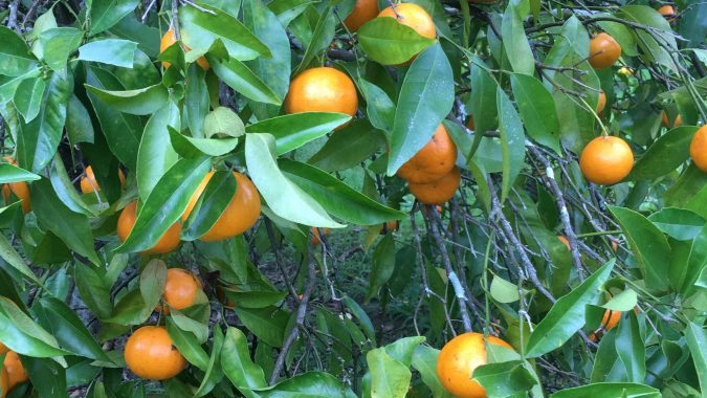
From this vantage point, how far off is the green leaf at pixel (420, 103)?
(A) 81.2 centimetres
(B) 120.5 centimetres
(C) 54.7 centimetres
(D) 36.8 centimetres
(A) 81.2 centimetres
